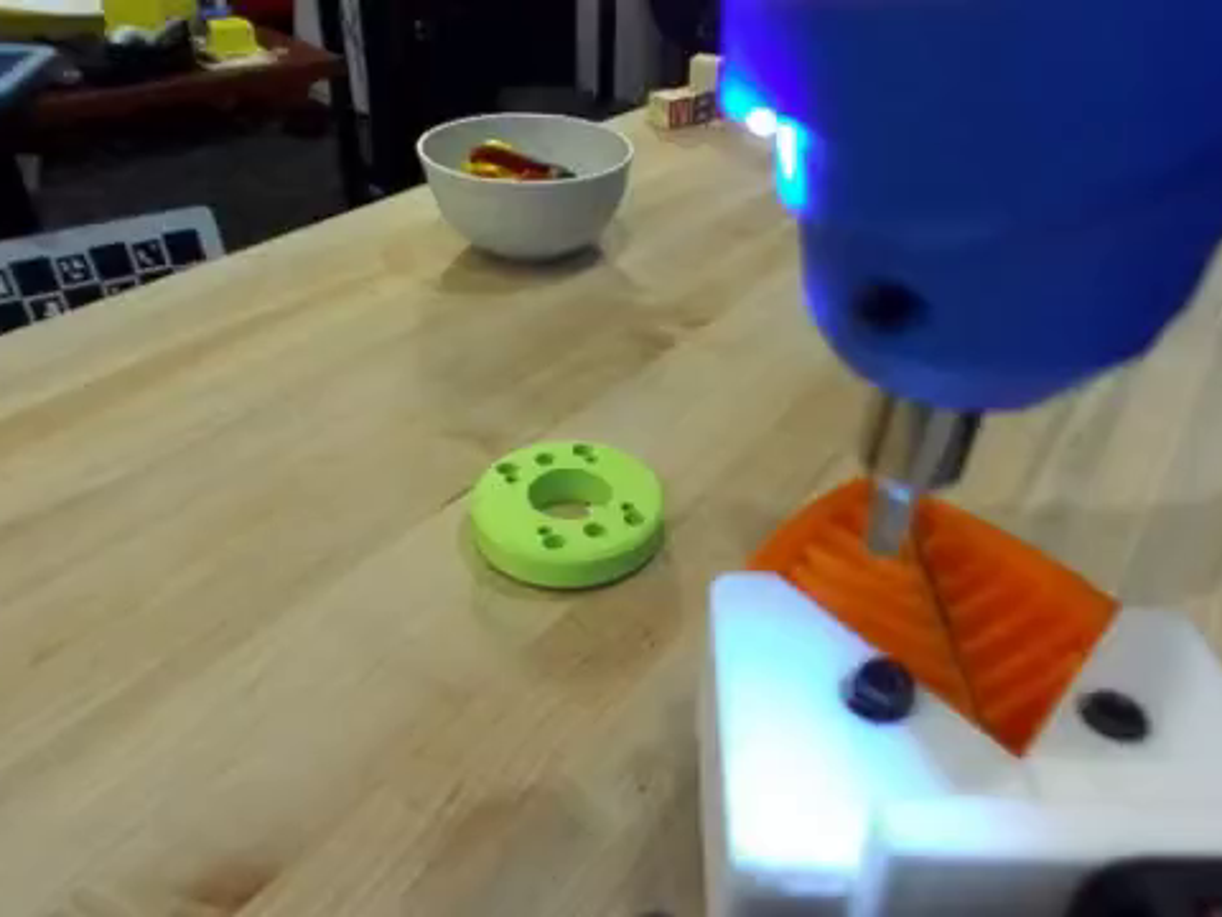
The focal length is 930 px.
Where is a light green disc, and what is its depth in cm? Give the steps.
Position in the image: (563, 497)
Edge pixels: (472, 514), (660, 514)
Apparent size = 660 - 472 = 188 px
Physical size ≈ 8.4 cm
Depth = focal length × physical size / apparent size = 930 × 8.4 / 188 = 41.6 cm
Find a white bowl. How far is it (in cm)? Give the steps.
Position in the image: (530, 220)
Edge pixels: (431, 187), (625, 187)
Apparent size = 625 - 431 = 194 px
Physical size ≈ 13.0 cm
Depth = focal length × physical size / apparent size = 930 × 13.0 / 194 = 62.3 cm
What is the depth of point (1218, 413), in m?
0.555
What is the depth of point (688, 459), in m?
0.486
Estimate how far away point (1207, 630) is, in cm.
40.8
